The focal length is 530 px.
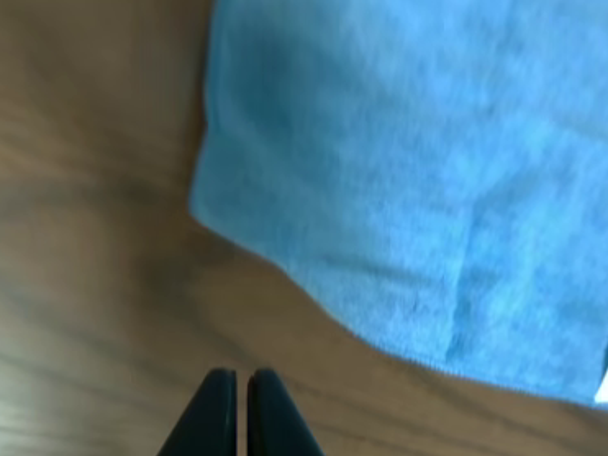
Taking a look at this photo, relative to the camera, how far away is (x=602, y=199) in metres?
0.32

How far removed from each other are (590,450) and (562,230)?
11.9 centimetres

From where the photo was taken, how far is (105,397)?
21.3 centimetres

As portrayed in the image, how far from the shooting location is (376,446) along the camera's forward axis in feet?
0.85

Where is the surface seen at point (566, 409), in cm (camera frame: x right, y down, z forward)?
(13.8, 9.6, 30.5)

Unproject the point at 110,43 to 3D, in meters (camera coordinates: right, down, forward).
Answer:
(-0.084, -0.080, 0.220)

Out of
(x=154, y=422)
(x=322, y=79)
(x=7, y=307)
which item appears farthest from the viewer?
(x=322, y=79)

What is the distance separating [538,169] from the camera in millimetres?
300

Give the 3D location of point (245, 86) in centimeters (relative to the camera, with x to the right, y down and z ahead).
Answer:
(-2.8, -6.5, 24.2)

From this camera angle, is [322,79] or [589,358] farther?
[589,358]

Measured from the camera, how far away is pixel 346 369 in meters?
0.26

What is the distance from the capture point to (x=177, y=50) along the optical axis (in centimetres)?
23.1

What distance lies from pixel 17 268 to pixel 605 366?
302 mm

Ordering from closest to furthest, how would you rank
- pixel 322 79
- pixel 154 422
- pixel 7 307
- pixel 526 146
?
pixel 7 307 → pixel 154 422 → pixel 322 79 → pixel 526 146

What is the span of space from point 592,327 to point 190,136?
0.24 meters

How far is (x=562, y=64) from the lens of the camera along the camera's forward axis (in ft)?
1.04

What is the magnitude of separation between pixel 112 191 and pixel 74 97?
0.04 metres

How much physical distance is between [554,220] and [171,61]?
216 mm

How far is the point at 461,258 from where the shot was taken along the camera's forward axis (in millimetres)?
276

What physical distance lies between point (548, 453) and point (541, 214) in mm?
125

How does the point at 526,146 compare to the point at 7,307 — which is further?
the point at 526,146

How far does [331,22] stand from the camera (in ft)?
0.85

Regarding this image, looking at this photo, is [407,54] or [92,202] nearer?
[92,202]
